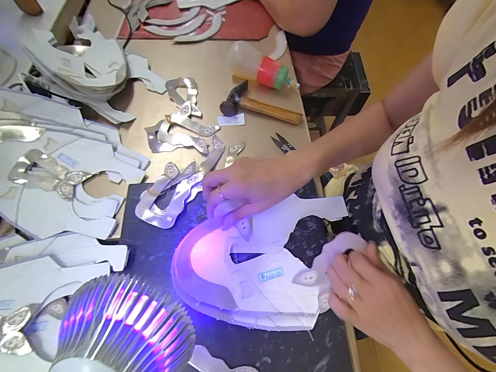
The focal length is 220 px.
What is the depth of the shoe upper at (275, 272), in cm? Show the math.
Edge pixels: (176, 248), (362, 246)
Actual size across the view ≈ 24.4 cm
Size in the image = √((362 - 176)² + (248 - 246)²) = 186 px
Depth = focal length · actual size / size in the image = 220 · 24.4 / 186 = 28.9 cm
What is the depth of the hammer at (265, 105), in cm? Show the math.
Edge pixels: (220, 104), (303, 115)
Actual size across the view ≈ 17.4 cm
Size in the image = √((303 - 220)² + (115 - 104)²) = 84 px
Depth = focal length · actual size / size in the image = 220 · 17.4 / 84 = 45.6 cm
